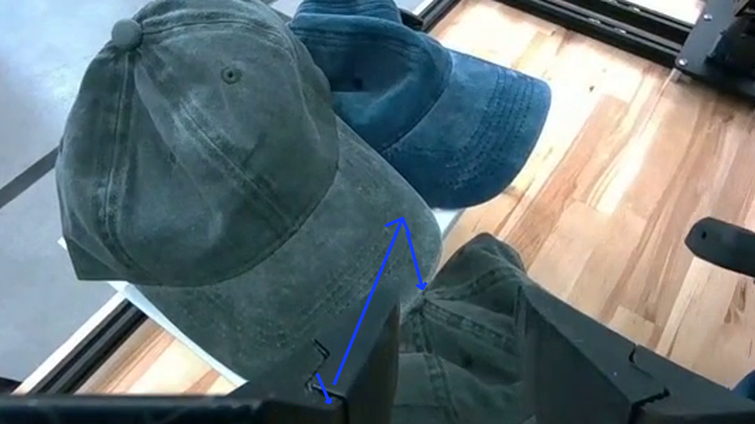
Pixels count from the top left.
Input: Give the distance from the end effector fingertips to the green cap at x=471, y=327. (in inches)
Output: The gap is 11.0 inches.
